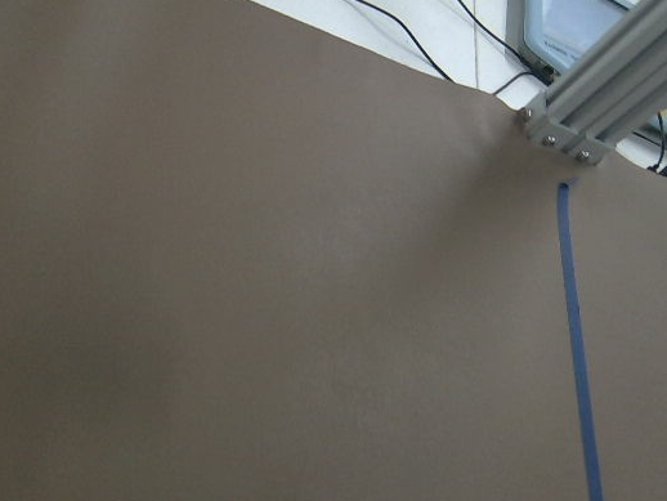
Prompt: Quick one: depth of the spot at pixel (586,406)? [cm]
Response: Approx. 35.5 cm

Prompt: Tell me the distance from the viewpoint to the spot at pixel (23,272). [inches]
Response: Approx. 10.3 in

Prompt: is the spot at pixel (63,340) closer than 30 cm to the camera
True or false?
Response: True

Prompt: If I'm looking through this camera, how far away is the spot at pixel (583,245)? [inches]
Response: Approx. 16.7 in

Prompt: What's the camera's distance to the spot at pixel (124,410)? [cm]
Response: Approx. 25.1 cm

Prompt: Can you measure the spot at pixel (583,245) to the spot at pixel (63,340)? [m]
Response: Approx. 0.339 m

